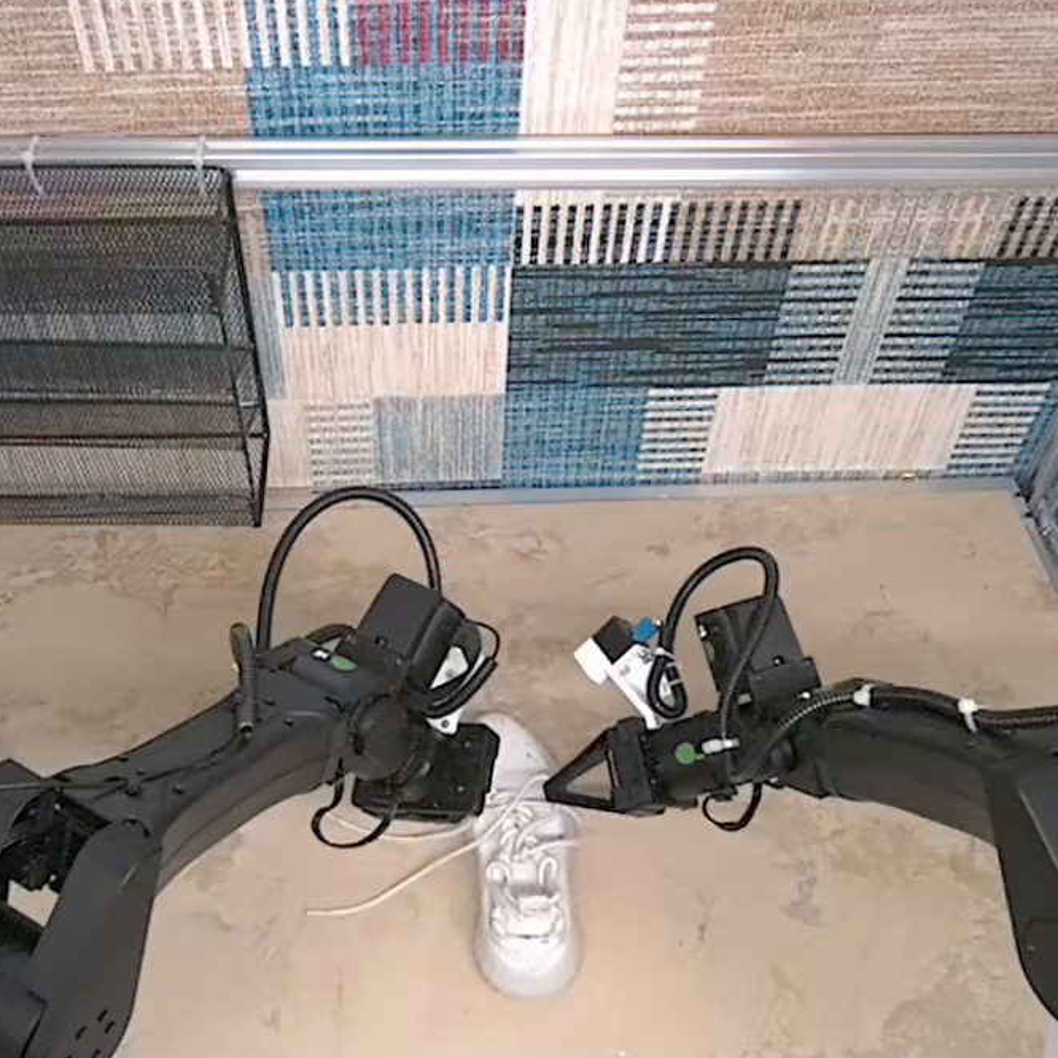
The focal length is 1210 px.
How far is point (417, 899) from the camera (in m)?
0.95
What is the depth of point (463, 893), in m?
0.95
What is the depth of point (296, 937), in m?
0.94
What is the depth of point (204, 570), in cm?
117.7
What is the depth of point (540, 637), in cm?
112.4
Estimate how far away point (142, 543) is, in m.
1.20
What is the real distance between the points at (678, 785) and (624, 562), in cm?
36.5
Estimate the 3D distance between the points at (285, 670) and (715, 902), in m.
0.45
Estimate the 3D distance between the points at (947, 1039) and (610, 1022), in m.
0.24
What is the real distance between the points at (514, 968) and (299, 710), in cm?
32.9
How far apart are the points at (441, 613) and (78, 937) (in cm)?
35.0
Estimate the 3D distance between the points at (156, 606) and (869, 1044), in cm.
71.0
